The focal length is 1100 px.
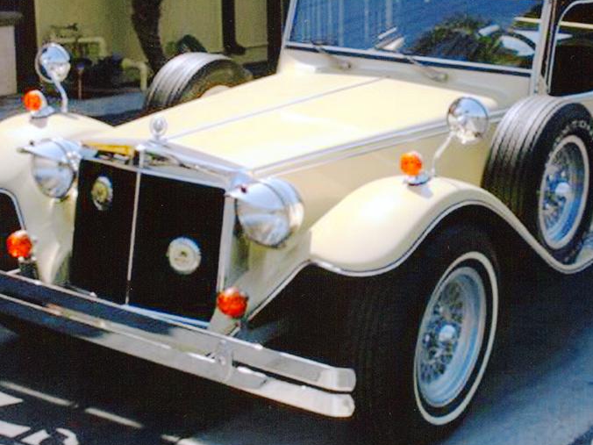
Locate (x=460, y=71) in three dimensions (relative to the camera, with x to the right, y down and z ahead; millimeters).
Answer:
(764, -701, 5089)

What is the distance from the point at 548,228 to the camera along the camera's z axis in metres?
4.80

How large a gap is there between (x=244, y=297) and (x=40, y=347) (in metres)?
1.46

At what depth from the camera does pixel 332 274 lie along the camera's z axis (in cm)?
413

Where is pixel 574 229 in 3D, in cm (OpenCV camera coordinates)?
(124, 3, 489)

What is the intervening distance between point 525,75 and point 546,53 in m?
0.15

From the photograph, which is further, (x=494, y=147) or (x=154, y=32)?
(x=154, y=32)

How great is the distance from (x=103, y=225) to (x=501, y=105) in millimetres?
1855

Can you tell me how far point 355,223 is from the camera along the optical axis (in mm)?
3820

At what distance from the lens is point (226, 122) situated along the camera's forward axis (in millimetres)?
4589

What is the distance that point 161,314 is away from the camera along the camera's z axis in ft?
13.6

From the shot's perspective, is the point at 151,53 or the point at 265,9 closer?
the point at 151,53

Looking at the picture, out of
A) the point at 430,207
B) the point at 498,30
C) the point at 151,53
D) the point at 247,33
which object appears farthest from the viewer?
the point at 247,33

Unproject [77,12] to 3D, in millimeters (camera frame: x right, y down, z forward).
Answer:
(-2133, -2045, 10818)

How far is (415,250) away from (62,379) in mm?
1684

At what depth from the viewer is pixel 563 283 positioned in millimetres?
5987

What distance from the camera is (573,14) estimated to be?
539 cm

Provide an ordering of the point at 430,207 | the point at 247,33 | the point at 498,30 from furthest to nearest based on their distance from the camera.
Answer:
the point at 247,33, the point at 498,30, the point at 430,207

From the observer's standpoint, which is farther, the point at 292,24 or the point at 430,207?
the point at 292,24

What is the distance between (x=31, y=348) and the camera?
4962mm

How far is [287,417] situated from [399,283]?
2.84ft

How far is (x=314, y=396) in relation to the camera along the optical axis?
3525 millimetres

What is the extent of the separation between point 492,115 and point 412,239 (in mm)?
1295
